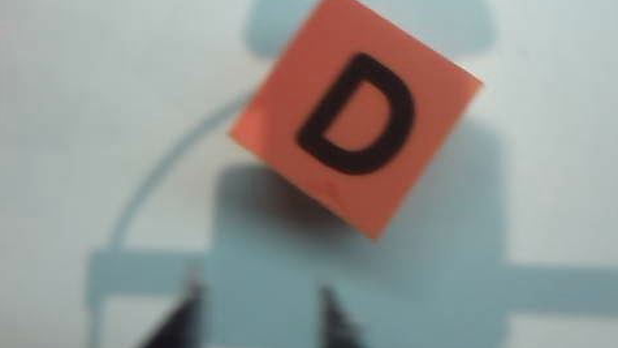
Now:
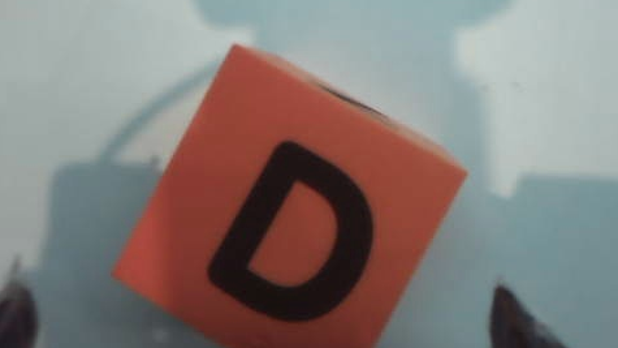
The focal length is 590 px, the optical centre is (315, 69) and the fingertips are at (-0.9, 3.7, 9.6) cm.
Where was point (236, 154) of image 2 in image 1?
[323, 58]
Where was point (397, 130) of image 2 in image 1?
[438, 51]
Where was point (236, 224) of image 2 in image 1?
[318, 106]
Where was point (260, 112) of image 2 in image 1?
[344, 31]
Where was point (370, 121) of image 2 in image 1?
[419, 42]
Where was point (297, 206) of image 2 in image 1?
[362, 97]
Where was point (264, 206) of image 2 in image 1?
[339, 95]
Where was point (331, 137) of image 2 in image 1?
[391, 51]
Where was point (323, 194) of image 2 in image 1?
[382, 90]
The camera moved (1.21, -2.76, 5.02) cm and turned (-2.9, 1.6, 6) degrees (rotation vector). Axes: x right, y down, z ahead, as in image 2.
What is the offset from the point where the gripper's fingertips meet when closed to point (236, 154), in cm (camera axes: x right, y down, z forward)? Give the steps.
Match in image 1: (323, 58)
Lens distortion: small
With the camera's turn undone = (323, 58) rotated by (2.9, -1.6, -6) degrees = (304, 28)
Disparity in y = 28 - 154 = -126 px
Pixels from centre = 28 - 69 = -41 px
Depth = (focal length · move down - pixels from centre · move ahead) / disparity = (590 · (-2.76) - (-41) · 5.02) / (-126) = (-1628.4 - (-205.82)) / (-126) = -1422.58 / (-126) = 11.3 cm
Right of the camera = (x - centre x) · depth / focal length = (236 - 315) · 11.3 / 590 = -1.5 cm
Down from the camera = (y - centre y) · depth / focal length = (154 - 69) · 11.3 / 590 = 1.6 cm
Offset = (right, down, depth) - fingertips = (-1.5, 1.6, 11.3) - (-0.9, 3.7, 9.6) = (-0.6, -2.1, 1.7) cm
Would the fingertips close on that exact spot? no
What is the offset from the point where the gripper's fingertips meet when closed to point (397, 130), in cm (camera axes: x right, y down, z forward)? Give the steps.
Match in image 1: (438, 51)
Lens distortion: small
With the camera's turn undone = (438, 51) rotated by (2.9, -1.6, -6) degrees = (417, 9)
Disparity in y = 9 - 130 = -121 px
Pixels from centre = 9 - 69 = -60 px
Depth = (focal length · move down - pixels from centre · move ahead) / disparity = (590 · (-2.76) - (-60) · 5.02) / (-121) = (-1628.4 - (-301.2)) / (-121) = -1327.2 / (-121) = 11.0 cm
Right of the camera = (x - centre x) · depth / focal length = (397 - 315) · 11.0 / 590 = 1.5 cm
Down from the camera = (y - centre y) · depth / focal length = (130 - 69) · 11.0 / 590 = 1.1 cm
Offset = (right, down, depth) - fingertips = (1.5, 1.1, 11.0) - (-0.9, 3.7, 9.6) = (2.4, -2.6, 1.4) cm
Would the fingertips close on that exact spot? no
